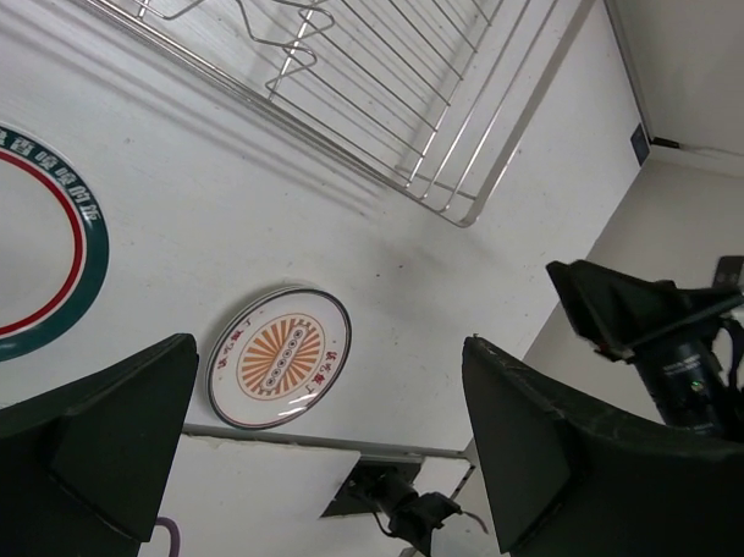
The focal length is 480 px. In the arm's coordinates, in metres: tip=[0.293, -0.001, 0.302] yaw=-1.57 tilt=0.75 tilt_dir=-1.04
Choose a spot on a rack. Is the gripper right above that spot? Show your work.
Rack: at (403, 87)
Spot straight below the gripper: (89, 156)
Offset right in the image ≈ 0.308 m
Offset up in the image ≈ 0.023 m
Image right, in the arm's axes = (cos(yaw), sin(yaw)) = (cos(-1.57), sin(-1.57)) = (0.001, -1.000)
Image up, in the arm's axes = (-sin(yaw), cos(yaw)) = (1.000, 0.001)
Move = offset right · image right + offset up · image up = 0.308 · (0.001, -1.000) + 0.023 · (1.000, 0.001) = (0.023, -0.308) m
Target = tip + move = (0.293, -0.001) + (0.023, -0.308) = (0.316, -0.309) m
Length of the move = √(0.023² + (-0.308)²) = 0.309 m
Lined up (within 0.02 m)? 0.309 ≥ 0.02, so no
